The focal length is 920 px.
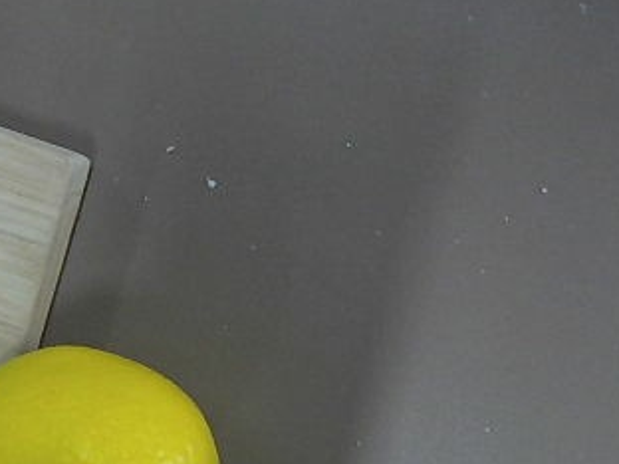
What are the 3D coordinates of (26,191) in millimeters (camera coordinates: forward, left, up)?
(335, 99, 14)

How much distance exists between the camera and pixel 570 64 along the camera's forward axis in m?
0.31

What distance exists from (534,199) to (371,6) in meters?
0.09

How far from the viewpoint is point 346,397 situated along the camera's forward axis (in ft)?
1.08

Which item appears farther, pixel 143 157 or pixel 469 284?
pixel 143 157

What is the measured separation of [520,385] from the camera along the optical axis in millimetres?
316

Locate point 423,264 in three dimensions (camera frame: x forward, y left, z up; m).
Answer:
(0.322, -0.040, -0.012)

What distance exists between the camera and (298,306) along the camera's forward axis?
33.1 centimetres

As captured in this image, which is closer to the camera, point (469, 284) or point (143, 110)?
point (469, 284)

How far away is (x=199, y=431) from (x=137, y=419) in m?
0.02

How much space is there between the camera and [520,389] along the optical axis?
0.32 m

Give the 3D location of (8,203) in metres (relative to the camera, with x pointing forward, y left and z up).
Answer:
(0.336, 0.106, 0.010)

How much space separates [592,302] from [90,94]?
0.20 m

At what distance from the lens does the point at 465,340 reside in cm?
31.9

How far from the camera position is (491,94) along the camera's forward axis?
1.039 feet

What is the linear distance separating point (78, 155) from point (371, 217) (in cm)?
10.7

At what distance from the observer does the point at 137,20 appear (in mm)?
341

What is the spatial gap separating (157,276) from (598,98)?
0.17 metres

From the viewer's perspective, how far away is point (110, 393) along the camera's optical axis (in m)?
0.30

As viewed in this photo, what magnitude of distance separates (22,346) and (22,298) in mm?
17

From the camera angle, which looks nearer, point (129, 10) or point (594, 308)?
point (594, 308)
